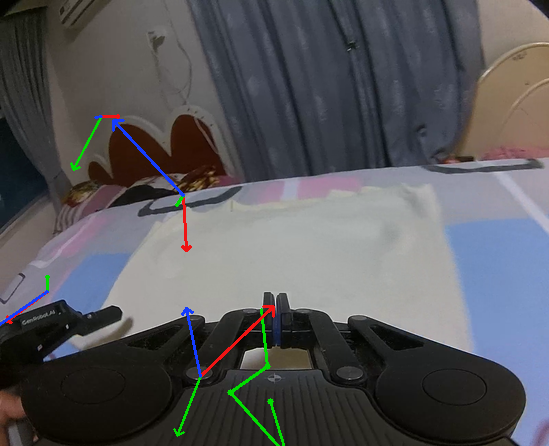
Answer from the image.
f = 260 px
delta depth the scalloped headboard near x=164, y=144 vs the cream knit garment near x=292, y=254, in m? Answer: approximately 1.16 m
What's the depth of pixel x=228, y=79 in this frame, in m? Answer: approximately 1.08 m
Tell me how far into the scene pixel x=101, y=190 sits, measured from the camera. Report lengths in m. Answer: approximately 1.39 m
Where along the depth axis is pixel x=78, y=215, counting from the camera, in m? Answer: approximately 1.26 m
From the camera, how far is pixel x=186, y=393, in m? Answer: approximately 0.05 m
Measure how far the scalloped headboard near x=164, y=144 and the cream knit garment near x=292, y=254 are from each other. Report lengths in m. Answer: approximately 1.49 m
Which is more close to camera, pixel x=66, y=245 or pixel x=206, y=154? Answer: pixel x=66, y=245
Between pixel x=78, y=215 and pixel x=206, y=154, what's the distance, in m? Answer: approximately 0.93 m
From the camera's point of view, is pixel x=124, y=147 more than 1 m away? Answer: yes
